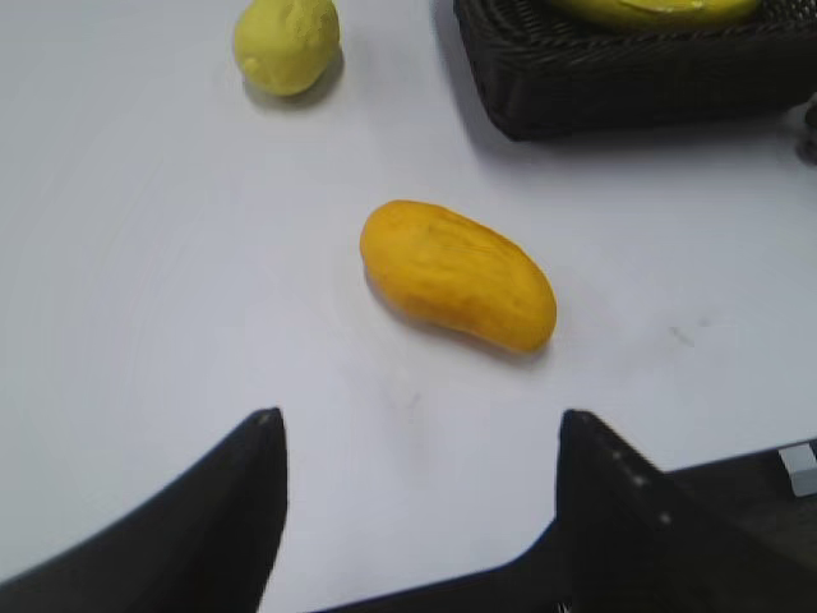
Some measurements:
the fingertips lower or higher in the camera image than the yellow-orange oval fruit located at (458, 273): lower
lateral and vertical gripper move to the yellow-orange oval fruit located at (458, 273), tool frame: 21 mm right / 36 mm down
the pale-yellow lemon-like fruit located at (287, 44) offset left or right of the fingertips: 82 mm left
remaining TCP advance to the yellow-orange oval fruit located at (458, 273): 209 mm
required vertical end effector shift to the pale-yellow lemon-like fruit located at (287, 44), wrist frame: 77 mm up
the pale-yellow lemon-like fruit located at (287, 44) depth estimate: 394 mm
